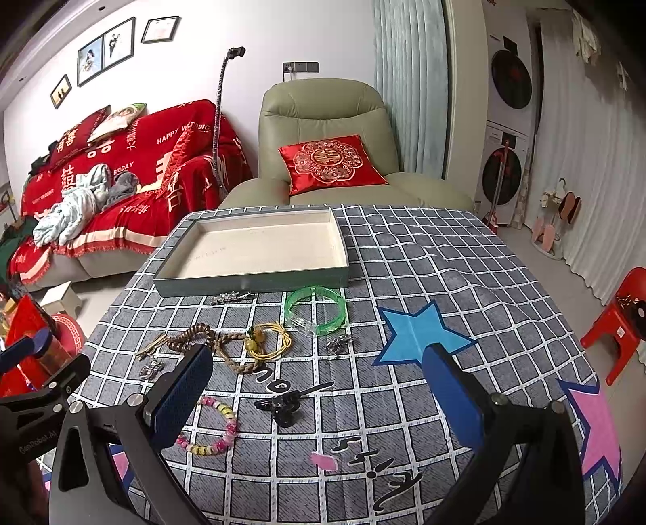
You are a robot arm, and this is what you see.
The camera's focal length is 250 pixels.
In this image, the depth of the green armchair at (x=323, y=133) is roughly 116 centimetres.
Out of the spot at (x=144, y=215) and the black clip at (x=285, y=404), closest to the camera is the black clip at (x=285, y=404).
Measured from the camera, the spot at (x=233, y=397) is 21 centimetres away.
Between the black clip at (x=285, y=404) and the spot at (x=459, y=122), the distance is 141 centimetres.
